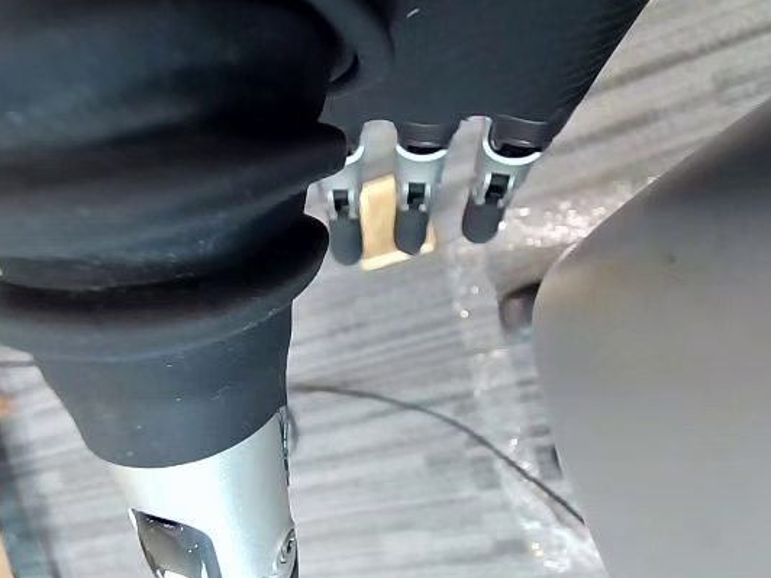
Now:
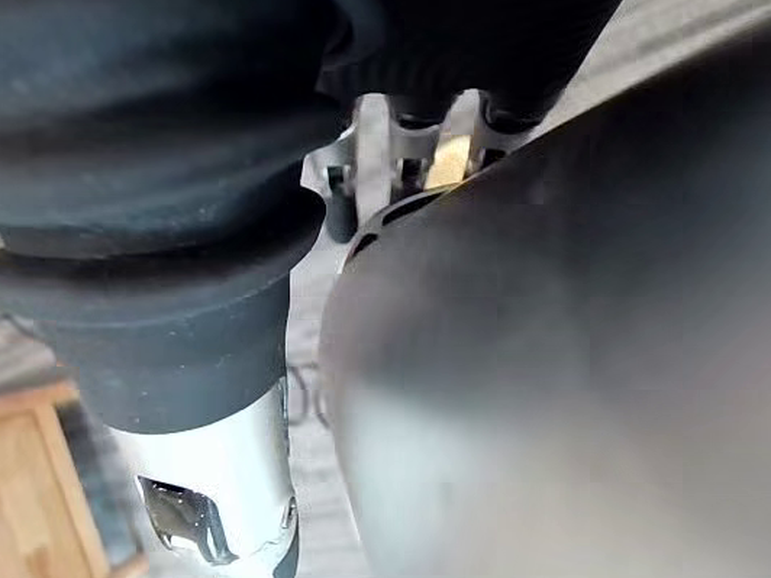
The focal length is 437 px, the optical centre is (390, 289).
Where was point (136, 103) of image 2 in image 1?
on the gripper
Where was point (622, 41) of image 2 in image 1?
hidden
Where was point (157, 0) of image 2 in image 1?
on the gripper
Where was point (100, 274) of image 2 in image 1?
on the gripper
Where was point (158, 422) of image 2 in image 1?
on the gripper
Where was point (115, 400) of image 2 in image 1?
on the gripper
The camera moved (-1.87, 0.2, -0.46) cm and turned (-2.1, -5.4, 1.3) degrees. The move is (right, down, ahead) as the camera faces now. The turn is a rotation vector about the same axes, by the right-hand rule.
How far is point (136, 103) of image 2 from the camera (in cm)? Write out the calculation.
Same point in image 1: it moves with the camera, so can't triangulate
Estimated depth ≈ 4.3 cm
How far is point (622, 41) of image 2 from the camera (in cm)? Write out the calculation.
Same point in image 1: hidden, so can't triangulate
Estimated depth ≈ 56.9 cm
